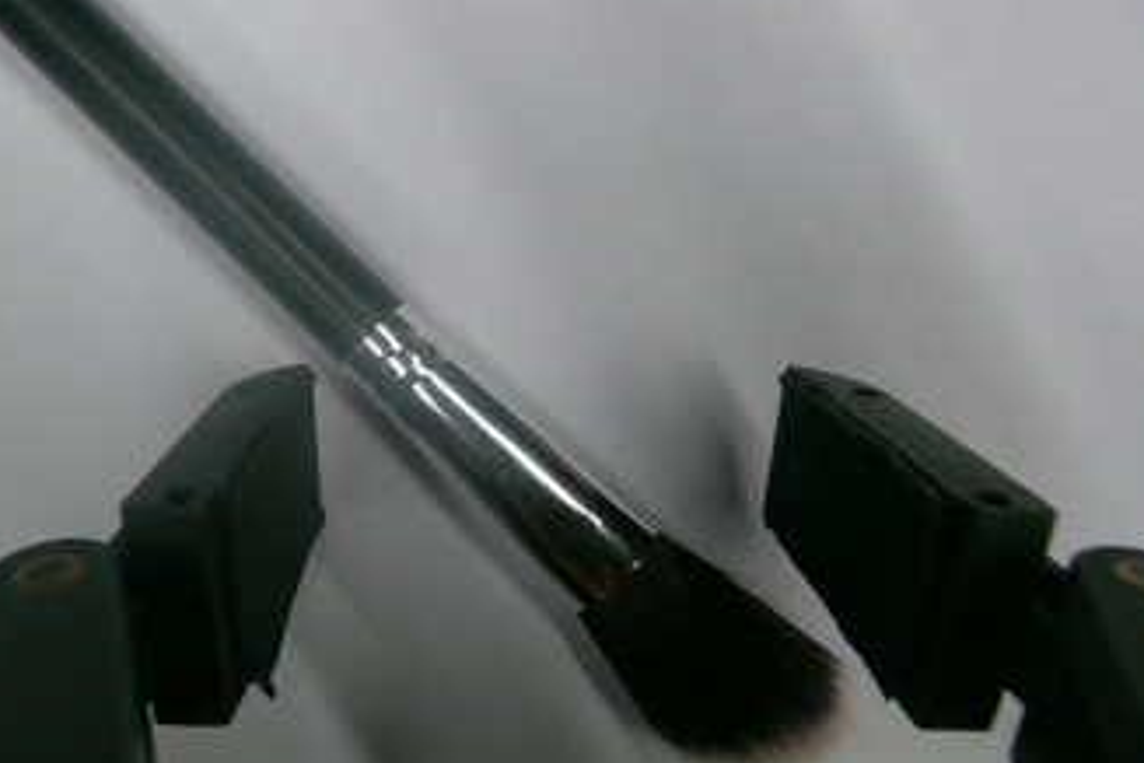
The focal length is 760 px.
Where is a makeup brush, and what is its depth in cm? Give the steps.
Position in the image: (729, 677)
Edge pixels: (28, 59), (798, 741)
Size in the image = √((798 − 28)² + (741 − 59)²) = 1029 px
Physical size ≈ 13.4 cm
Distance from the camera = focal length × physical size / size in the image = 760 × 13.4 / 1029 = 9.9 cm
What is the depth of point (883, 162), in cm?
11.2
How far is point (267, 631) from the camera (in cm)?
7.5
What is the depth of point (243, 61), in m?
0.107
